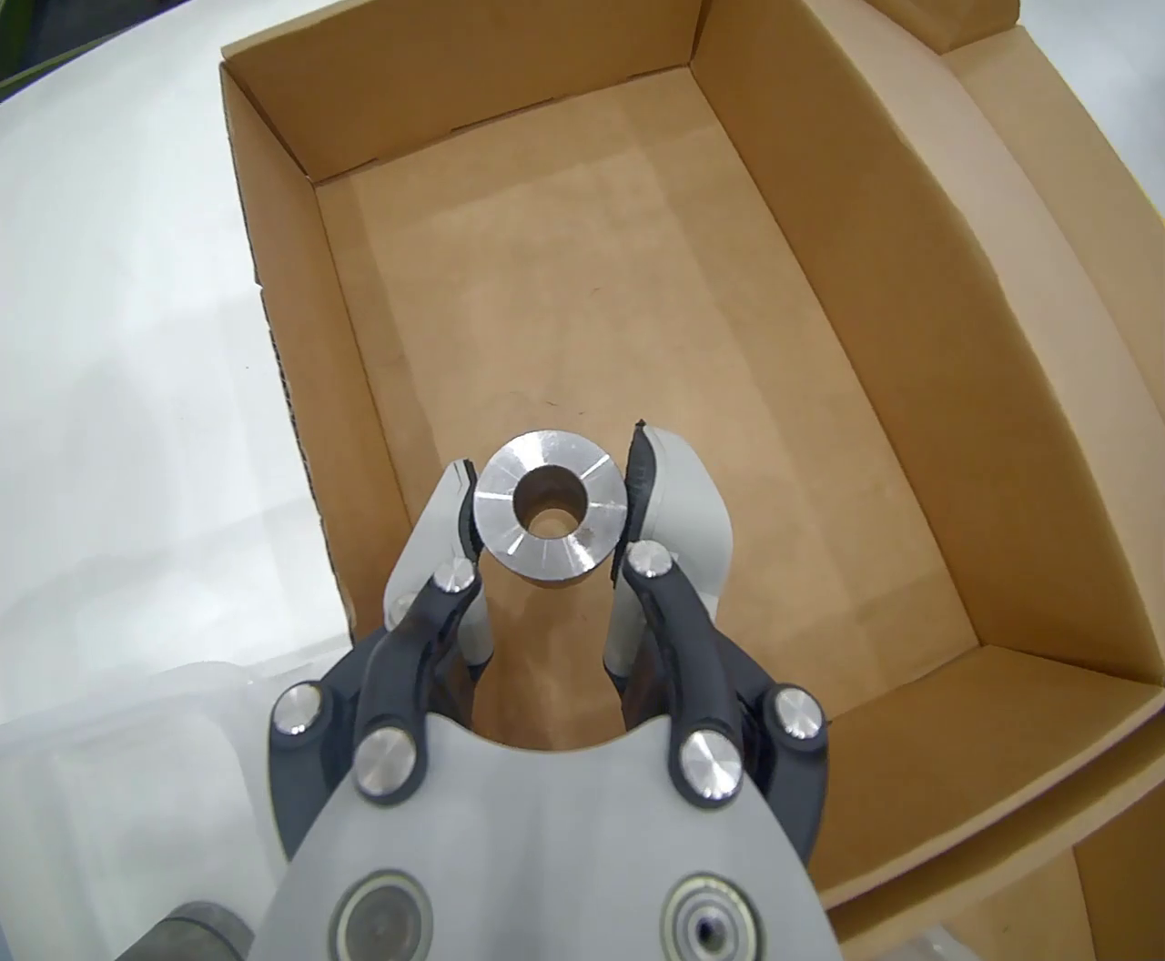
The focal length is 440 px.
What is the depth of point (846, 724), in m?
0.155
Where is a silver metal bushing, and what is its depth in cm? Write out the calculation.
Position in the image: (511, 485)
Edges: (490, 460), (611, 551)
Apparent size = √((611 - 490)² + (551 - 460)²) = 151 px
Physical size ≈ 3.8 cm
Depth = focal length × physical size / apparent size = 440 × 3.8 / 151 = 11.1 cm
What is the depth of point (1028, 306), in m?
0.122
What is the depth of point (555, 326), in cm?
19.1
